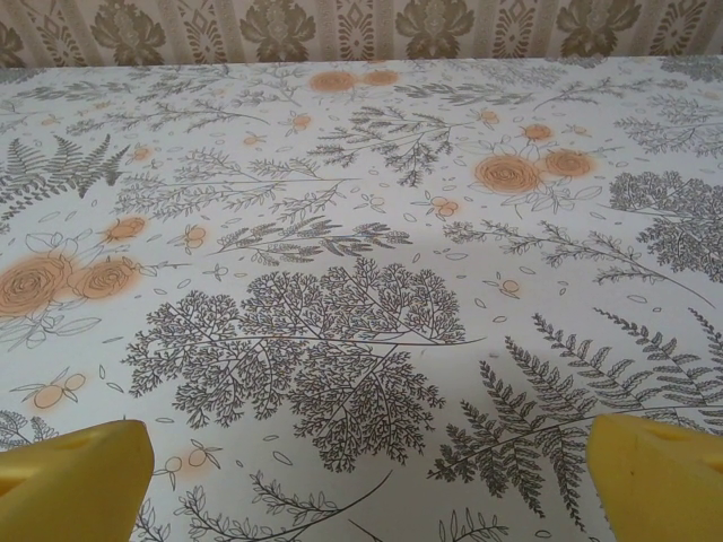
What's the distance to the spot at pixel (251, 40) from the camera position? In cm, please.
40.7
Is it the spot at pixel (264, 263) or the spot at pixel (350, 407) that's farther from the camera?
spot at pixel (264, 263)
Checking: how far is the spot at pixel (150, 464) from my camera right now? In cm, please.
9.5
Of the spot at pixel (18, 185) and the spot at pixel (89, 105), which sits deeper in the scene?
spot at pixel (89, 105)
